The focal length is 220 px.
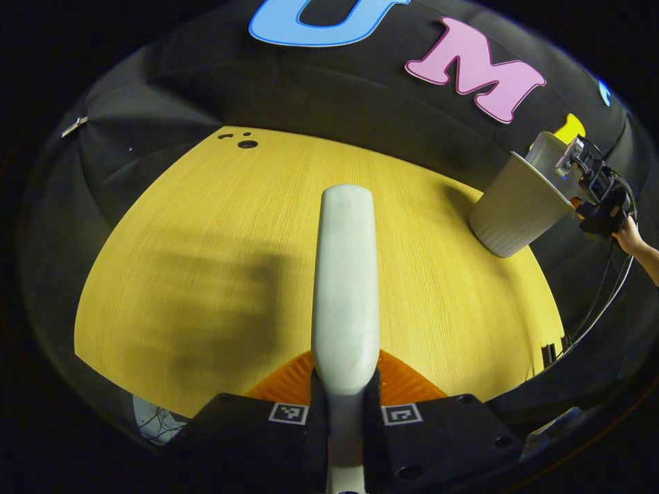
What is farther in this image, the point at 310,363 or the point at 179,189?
the point at 179,189

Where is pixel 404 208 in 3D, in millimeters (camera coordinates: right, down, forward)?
(160, -93, 444)

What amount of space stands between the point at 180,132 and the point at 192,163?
245 millimetres

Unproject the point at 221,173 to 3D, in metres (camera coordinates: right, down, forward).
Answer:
(-0.226, -0.172, 0.394)

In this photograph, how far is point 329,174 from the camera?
46.5 centimetres

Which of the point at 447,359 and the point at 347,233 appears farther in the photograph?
the point at 447,359

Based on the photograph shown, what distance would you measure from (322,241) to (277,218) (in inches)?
9.44

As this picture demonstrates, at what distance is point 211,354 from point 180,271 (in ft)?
0.438

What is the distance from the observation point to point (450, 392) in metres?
0.208

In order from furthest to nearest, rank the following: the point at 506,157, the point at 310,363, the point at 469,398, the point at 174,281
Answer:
the point at 506,157 > the point at 174,281 > the point at 310,363 > the point at 469,398

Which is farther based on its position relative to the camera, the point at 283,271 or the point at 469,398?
the point at 283,271

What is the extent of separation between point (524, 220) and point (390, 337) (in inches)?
15.74

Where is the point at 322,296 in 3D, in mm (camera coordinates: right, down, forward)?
(-4, 29, 111)

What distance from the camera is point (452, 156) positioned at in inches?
21.81

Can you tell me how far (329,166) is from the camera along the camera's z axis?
48.8cm

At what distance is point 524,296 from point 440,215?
32.2 cm

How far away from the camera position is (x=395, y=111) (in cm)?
45.7

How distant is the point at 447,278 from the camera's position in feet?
1.125

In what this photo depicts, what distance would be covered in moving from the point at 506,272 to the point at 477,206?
0.202 m

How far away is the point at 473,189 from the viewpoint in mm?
650

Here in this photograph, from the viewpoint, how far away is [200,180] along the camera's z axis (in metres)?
0.369

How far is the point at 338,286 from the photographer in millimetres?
112

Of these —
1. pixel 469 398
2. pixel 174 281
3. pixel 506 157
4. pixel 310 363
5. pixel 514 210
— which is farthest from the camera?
pixel 506 157
